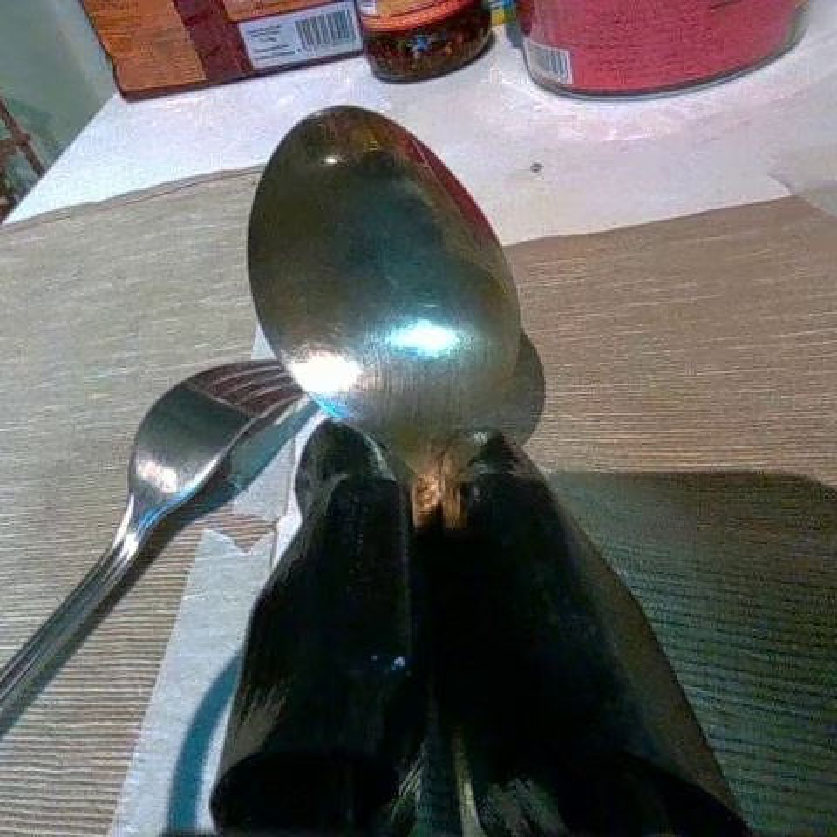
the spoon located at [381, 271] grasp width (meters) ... 0.05
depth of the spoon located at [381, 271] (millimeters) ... 104
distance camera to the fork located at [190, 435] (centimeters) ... 15
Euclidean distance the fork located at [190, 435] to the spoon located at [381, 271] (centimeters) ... 7
